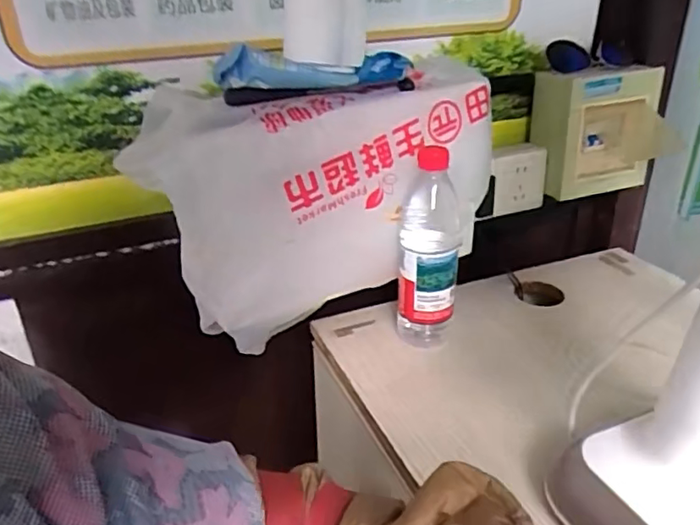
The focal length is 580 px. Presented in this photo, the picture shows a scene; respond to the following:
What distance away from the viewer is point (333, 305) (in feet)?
2.348

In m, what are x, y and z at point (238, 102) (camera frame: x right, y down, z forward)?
(-0.106, -0.153, 0.553)

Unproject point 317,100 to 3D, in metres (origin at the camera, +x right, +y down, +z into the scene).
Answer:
(-0.030, -0.151, 0.541)

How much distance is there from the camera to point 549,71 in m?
0.757

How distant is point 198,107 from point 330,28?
173 millimetres

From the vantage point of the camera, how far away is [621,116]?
2.519ft

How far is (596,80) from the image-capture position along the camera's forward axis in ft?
2.376

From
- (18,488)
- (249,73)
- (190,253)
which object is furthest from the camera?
(190,253)

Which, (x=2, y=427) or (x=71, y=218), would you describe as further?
(x=71, y=218)

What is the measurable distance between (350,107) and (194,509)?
15.52 inches

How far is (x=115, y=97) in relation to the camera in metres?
0.576

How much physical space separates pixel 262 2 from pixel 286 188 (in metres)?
0.203

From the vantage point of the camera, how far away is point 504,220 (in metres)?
0.803

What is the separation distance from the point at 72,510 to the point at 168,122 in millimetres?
437

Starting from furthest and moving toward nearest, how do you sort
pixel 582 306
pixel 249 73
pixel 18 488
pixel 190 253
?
pixel 582 306 → pixel 190 253 → pixel 249 73 → pixel 18 488

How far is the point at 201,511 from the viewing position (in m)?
0.262

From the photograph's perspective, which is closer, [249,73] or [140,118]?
[249,73]

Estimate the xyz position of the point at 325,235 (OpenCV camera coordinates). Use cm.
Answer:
(-2.5, -2.7, 58.5)

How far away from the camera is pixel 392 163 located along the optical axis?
577 mm

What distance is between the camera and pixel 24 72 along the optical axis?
1.768ft

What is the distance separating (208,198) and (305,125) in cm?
11.3

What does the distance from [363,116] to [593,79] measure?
0.349 meters

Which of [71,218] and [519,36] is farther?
[519,36]
